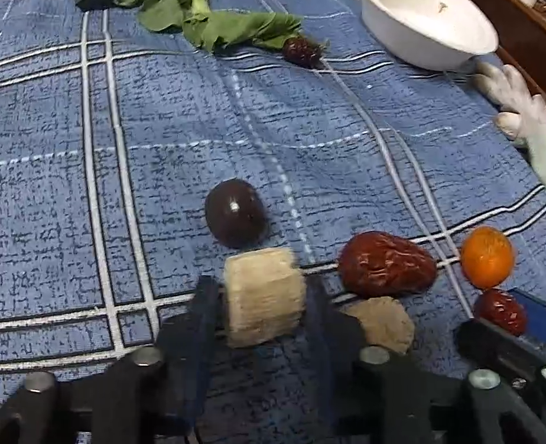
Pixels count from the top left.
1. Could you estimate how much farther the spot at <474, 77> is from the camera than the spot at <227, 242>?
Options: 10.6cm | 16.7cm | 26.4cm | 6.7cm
16.7cm
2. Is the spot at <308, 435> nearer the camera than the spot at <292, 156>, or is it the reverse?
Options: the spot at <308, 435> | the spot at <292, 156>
the spot at <308, 435>
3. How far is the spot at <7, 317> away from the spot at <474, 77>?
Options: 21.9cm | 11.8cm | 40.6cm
40.6cm
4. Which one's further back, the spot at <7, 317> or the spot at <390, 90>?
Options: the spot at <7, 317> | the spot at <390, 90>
the spot at <390, 90>
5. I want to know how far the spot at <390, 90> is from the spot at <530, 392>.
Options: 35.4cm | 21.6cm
21.6cm
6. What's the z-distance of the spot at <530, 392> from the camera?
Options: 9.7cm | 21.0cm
9.7cm
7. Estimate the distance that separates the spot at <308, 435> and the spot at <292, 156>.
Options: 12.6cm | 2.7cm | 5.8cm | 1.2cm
12.6cm
